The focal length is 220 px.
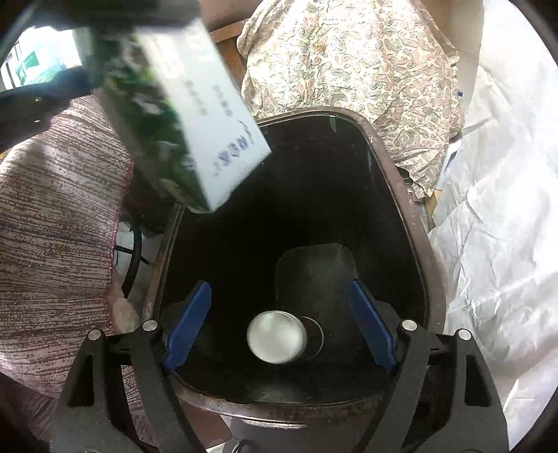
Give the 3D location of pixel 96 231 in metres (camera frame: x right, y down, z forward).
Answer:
(-0.125, 0.005, 0.106)

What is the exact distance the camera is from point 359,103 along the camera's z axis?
42.8cm

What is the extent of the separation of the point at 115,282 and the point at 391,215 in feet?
0.762

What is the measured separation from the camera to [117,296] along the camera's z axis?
0.452ft

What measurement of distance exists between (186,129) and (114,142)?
10.9 cm

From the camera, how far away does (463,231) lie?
0.274 metres

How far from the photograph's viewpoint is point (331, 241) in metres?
0.410

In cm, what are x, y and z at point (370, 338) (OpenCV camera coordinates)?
(4.0, 4.9, 7.8)

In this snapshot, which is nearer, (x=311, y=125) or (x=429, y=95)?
(x=311, y=125)

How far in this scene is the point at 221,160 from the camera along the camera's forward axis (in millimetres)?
78

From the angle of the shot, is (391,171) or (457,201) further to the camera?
(457,201)

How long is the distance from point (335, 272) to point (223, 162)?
346mm

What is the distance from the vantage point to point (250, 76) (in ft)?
1.527

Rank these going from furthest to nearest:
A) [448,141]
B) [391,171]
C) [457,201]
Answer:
[448,141], [457,201], [391,171]

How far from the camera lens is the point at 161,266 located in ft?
0.559

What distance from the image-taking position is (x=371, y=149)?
0.175 metres

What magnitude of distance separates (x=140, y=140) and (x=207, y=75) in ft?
0.114

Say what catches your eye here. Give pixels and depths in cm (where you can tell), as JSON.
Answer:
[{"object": "white disposable cup", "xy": [277, 336]}, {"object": "bin", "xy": [411, 208], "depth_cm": 13.4}]
